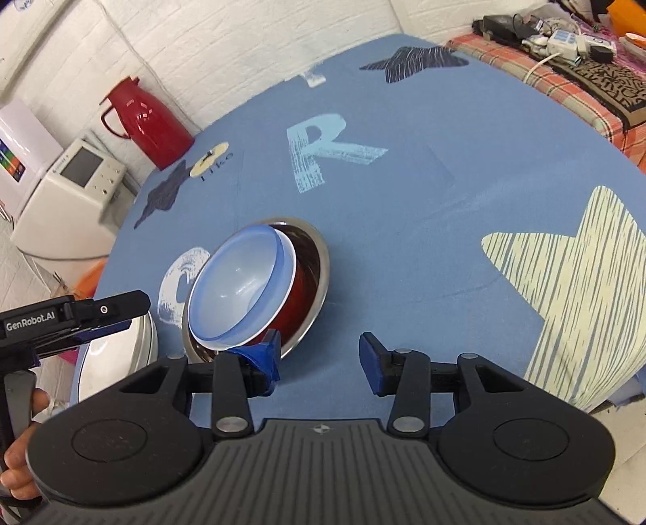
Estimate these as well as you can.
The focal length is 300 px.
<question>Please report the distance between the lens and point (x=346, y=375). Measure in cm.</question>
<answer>20.8 cm</answer>
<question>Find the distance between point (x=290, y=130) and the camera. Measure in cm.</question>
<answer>48.3 cm</answer>
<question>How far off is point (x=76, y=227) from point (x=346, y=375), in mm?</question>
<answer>918 mm</answer>
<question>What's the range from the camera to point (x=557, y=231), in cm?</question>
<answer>18.6 cm</answer>
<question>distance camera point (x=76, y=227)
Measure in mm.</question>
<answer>685 mm</answer>
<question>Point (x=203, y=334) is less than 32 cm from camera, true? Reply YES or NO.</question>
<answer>YES</answer>
